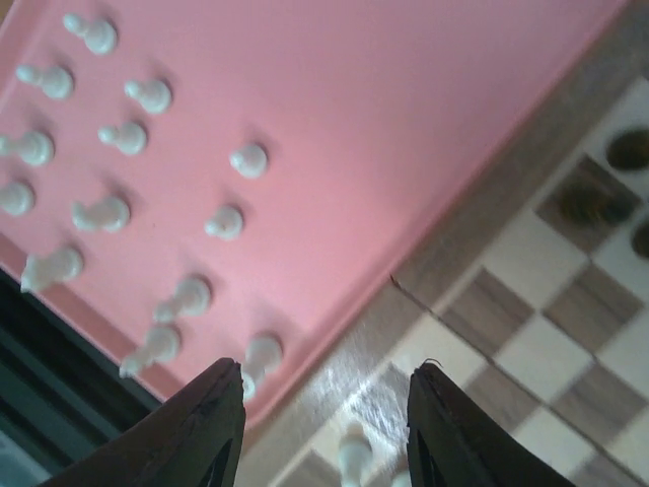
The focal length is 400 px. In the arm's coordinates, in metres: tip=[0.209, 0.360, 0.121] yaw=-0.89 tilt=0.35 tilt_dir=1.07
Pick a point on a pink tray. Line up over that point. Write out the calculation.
Pink tray: at (379, 103)
Spot straight below the gripper: (358, 286)
Offset right in the picture ≈ 0.007 m
Offset up in the picture ≈ 0.085 m
Picture right, in the arm's axes = (cos(yaw), sin(yaw)) = (cos(-0.89), sin(-0.89)) = (0.629, -0.777)
Picture up, in the arm's axes = (-sin(yaw), cos(yaw)) = (0.777, 0.629)
Move = offset right · picture right + offset up · picture up = 0.007 · (0.629, -0.777) + 0.085 · (0.777, 0.629) = (0.070, 0.048) m
New position = tip + move = (0.209, 0.360) + (0.070, 0.048) = (0.279, 0.408) m
Length of the move = √(0.070² + 0.048²) = 0.085 m
Lined up before moving (within 0.02 m)? 0.085 ≥ 0.02, so no
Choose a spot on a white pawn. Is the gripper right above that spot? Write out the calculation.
White pawn: at (53, 80)
Spot straight below the gripper: (358, 286)
Offset right in the picture ≈ -0.153 m
Offset up in the picture ≈ 0.098 m
Picture right, in the arm's axes = (cos(yaw), sin(yaw)) = (cos(-0.89), sin(-0.89)) = (0.629, -0.777)
Picture up, in the arm's axes = (-sin(yaw), cos(yaw)) = (0.777, 0.629)
Move = offset right · picture right + offset up · picture up = -0.153 · (0.629, -0.777) + 0.098 · (0.777, 0.629) = (-0.020, 0.181) m
New position = tip + move = (0.209, 0.360) + (-0.020, 0.181) = (0.189, 0.541) m
Length of the move = √((-0.020)² + 0.181²) = 0.182 m
Lined up (within 0.02 m)? 0.182 ≥ 0.02, so no
